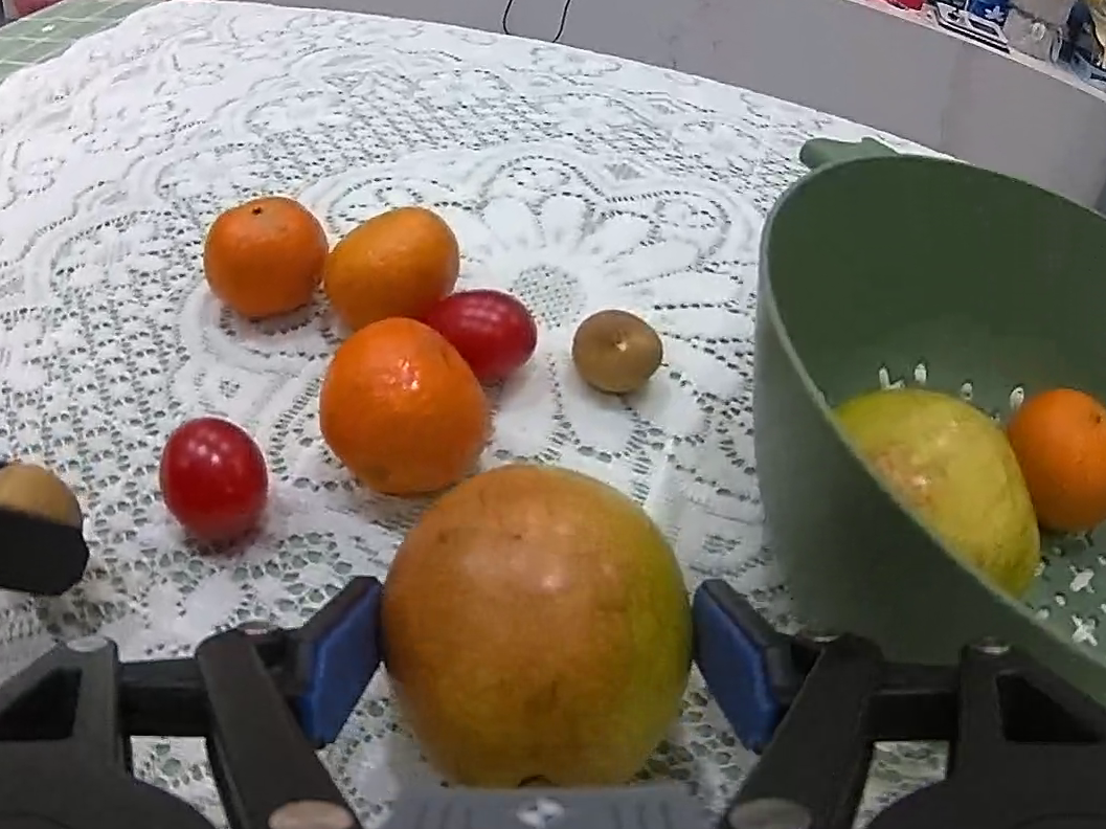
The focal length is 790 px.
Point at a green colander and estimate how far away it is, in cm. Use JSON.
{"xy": [870, 291], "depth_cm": 23.8}
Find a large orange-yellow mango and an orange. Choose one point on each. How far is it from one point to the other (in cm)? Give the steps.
Large orange-yellow mango: at (540, 627), depth ≈ 11.5 cm
Orange: at (1068, 456), depth ≈ 20.2 cm
Offset across the image ≈ 16.3 cm
Depth offset = 20.2 - 11.5 = 8.7 cm
Total distance = √(offset across the image² + depth offset²) = √(16.3² + 8.7²) = 18.5 cm
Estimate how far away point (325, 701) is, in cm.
9.8
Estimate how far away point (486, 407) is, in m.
0.202
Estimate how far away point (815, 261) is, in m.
0.212
